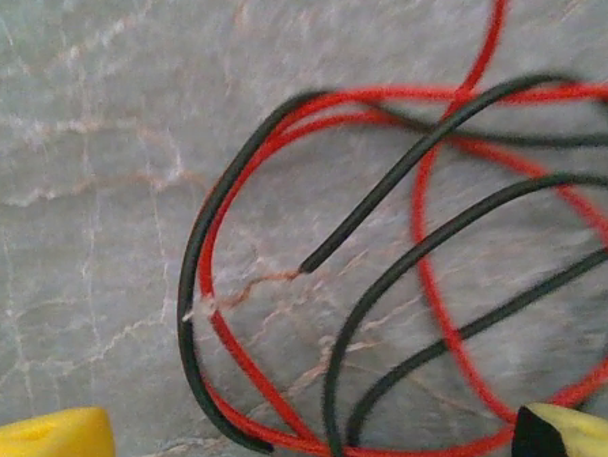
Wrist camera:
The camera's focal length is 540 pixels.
The 3D distance between the point at (140, 59) and the point at (173, 94) comes to 16 mm.
The estimated depth of the point at (140, 59) from the camera is 165 mm.
Depth comparison of the point at (295, 94) and the point at (238, 442): the farther is the point at (295, 94).
In this image, the depth of the point at (59, 203) is roughly 156 mm.
In camera coordinates, the point at (540, 180) has a depth of 148 mm.
From the look of it, the point at (173, 94) is 162 mm from the camera.
From the lens, the point at (343, 347) is about 143 mm away.
